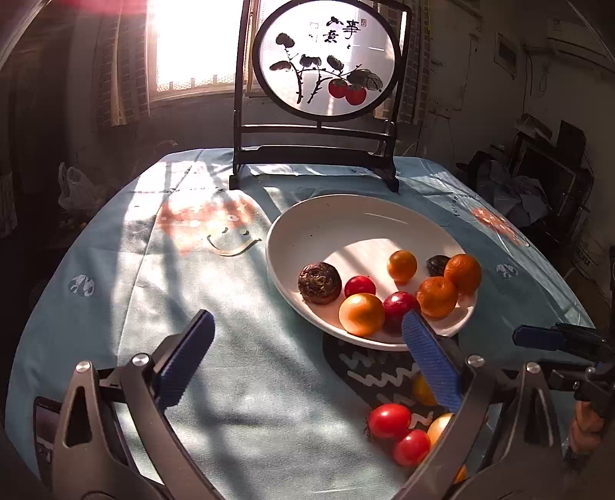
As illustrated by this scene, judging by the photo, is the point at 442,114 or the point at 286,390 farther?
the point at 442,114

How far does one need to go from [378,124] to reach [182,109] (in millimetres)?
963

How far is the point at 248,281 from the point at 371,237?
0.18 meters

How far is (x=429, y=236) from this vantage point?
1.049ft

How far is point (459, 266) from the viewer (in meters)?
0.21

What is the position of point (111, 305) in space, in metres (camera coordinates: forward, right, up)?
(0.185, -0.214, -0.067)

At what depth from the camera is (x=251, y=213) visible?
352 mm

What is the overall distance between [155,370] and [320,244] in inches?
10.14

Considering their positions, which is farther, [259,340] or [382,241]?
[382,241]

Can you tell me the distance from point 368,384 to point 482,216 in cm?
46.2

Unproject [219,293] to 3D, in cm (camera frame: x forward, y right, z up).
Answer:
(22.9, -9.1, -5.1)

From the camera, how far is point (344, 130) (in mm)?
472

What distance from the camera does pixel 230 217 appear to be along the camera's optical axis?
13.43 inches

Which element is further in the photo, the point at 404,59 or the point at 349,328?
the point at 404,59

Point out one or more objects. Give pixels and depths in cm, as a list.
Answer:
- tablecloth [154,289]: 21.6 cm

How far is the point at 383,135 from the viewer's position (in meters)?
0.49

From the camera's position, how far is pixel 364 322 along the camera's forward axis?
0.18m

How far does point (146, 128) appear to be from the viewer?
2.814ft
